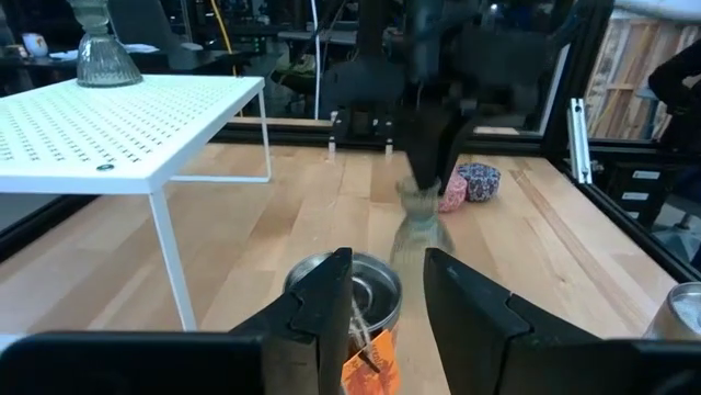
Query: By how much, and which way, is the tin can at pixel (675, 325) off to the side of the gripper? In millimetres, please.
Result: 194 millimetres to the right
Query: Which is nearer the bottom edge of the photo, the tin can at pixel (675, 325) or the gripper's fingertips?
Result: the tin can at pixel (675, 325)
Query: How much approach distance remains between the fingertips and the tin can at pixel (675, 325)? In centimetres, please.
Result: 9 centimetres
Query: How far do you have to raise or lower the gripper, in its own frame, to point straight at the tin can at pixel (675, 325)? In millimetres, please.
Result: 94 millimetres down
